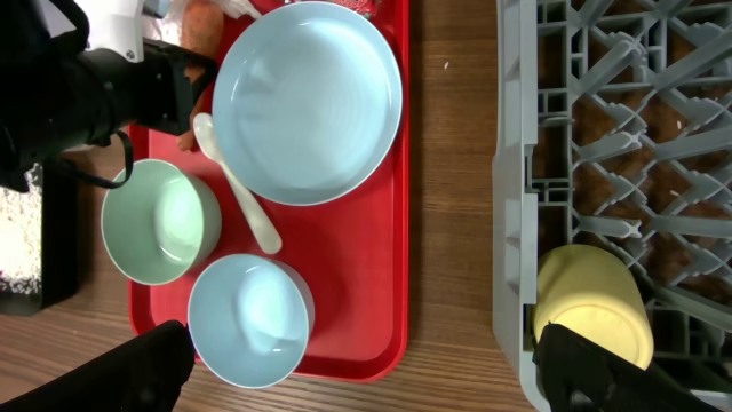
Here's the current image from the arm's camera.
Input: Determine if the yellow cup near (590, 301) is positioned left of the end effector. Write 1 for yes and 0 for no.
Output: 0
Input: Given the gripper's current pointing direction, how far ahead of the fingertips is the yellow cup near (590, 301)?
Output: About 4 in.
